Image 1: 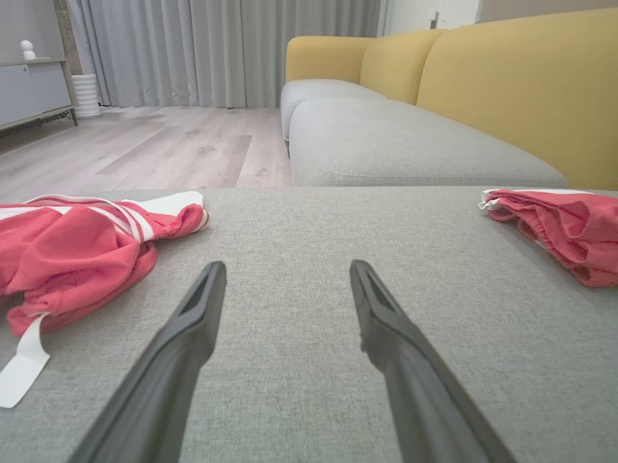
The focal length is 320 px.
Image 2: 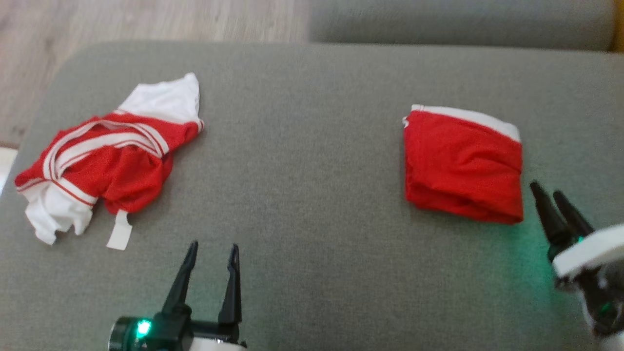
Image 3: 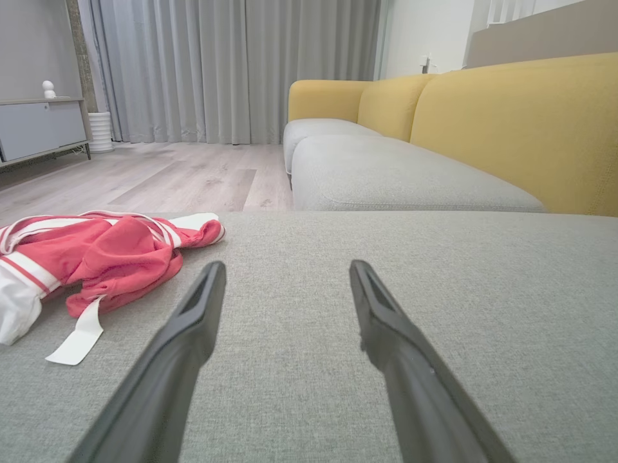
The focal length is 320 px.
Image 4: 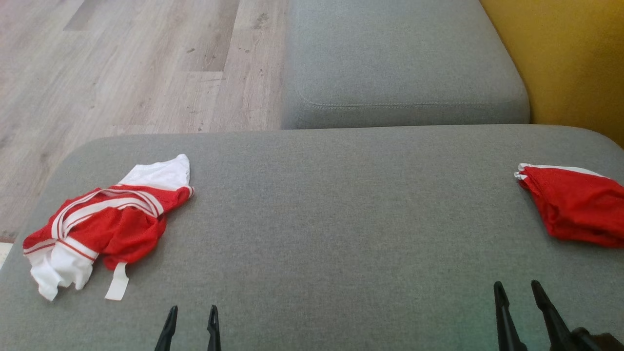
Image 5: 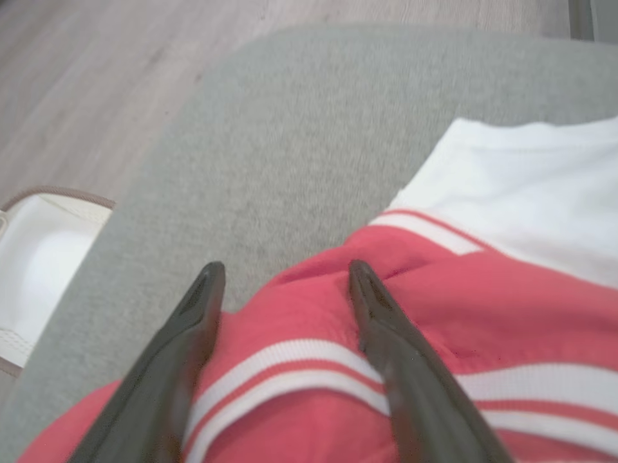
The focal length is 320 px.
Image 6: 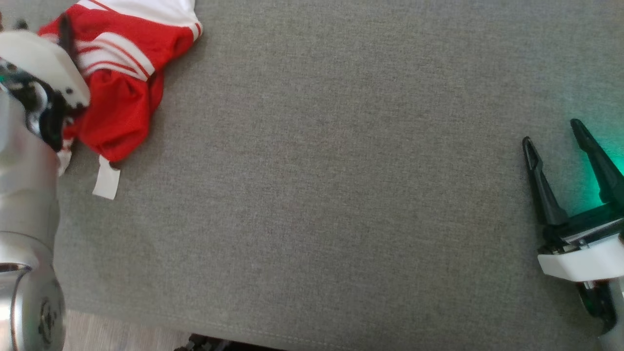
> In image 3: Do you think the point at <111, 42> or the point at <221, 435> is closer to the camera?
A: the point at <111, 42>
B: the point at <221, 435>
B
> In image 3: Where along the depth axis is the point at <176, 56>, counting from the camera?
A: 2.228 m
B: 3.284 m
B
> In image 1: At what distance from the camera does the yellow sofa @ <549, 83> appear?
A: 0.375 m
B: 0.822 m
B
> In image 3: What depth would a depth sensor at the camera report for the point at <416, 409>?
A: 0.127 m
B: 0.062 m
B
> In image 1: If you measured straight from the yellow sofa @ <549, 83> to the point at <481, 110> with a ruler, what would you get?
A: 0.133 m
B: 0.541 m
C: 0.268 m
C
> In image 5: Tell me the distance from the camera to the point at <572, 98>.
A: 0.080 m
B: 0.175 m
B
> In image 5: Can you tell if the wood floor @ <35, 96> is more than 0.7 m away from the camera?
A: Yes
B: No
A
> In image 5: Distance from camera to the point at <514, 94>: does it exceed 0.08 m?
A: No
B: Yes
B
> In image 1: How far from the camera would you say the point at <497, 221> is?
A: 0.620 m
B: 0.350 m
B
